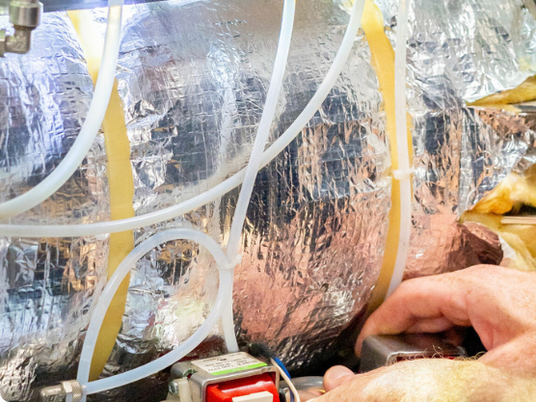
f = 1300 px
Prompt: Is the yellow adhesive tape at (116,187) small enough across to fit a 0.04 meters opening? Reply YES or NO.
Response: YES.

